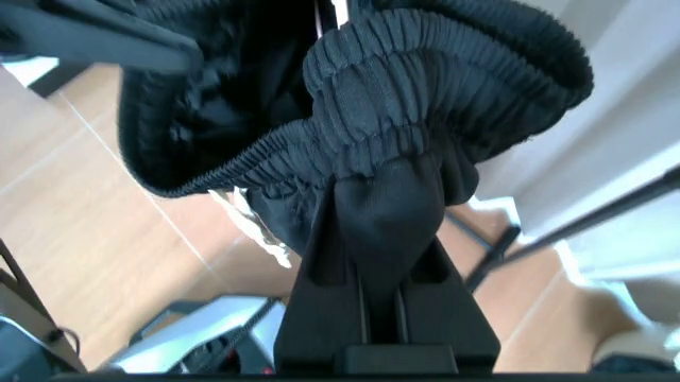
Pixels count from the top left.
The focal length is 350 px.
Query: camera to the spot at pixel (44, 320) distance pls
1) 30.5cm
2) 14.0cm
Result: 1
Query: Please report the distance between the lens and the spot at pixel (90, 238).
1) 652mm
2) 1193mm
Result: 2
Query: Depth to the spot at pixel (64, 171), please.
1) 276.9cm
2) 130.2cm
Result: 2
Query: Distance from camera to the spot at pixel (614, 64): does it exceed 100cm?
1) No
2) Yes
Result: 1
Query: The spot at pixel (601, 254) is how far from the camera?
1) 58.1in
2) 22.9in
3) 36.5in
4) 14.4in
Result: 3
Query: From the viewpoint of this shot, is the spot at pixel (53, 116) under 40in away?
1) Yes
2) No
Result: 2
